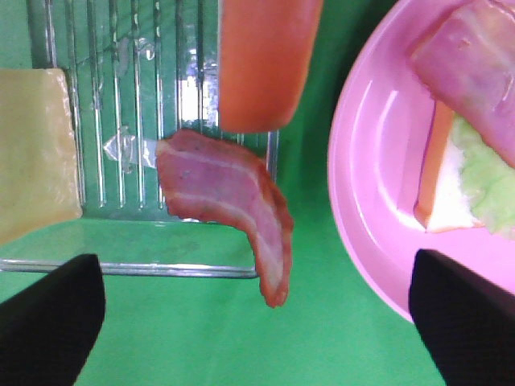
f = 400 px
**Question:** How far is it from the fingertips to the bacon @ <213, 180>?
**Answer:** 10.4 cm

